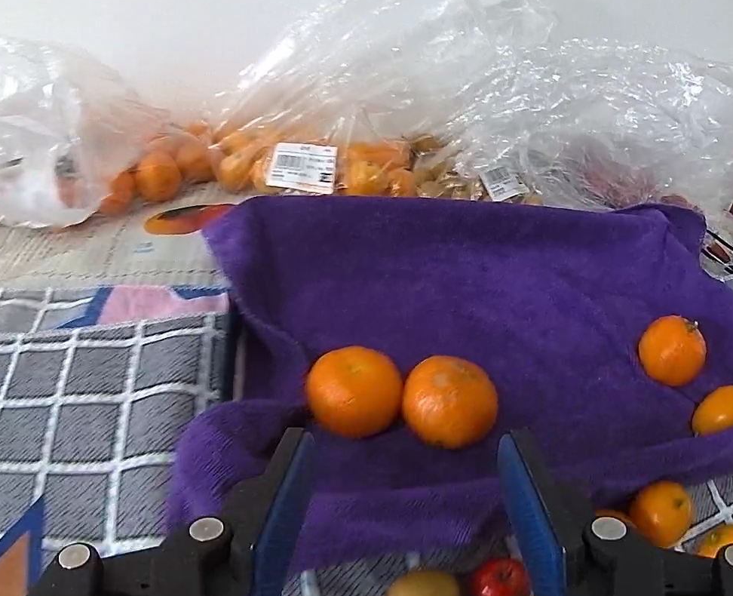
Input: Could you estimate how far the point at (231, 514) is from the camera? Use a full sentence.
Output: Along the camera's viewing axis, the point at (231, 514) is 7.9 cm out.
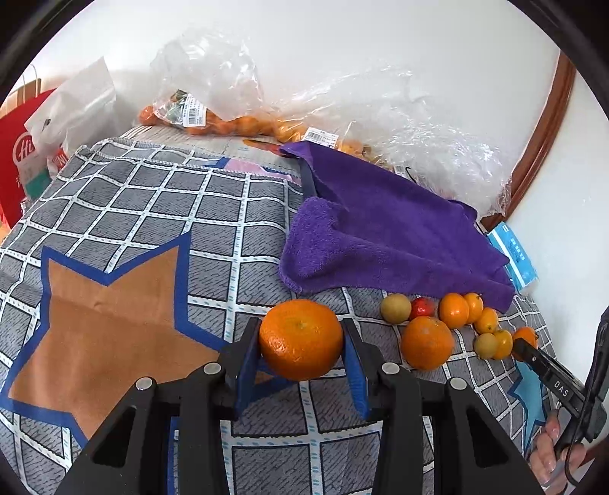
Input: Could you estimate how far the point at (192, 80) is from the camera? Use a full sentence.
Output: Along the camera's viewing axis, the point at (192, 80) is 18.9 cm out.
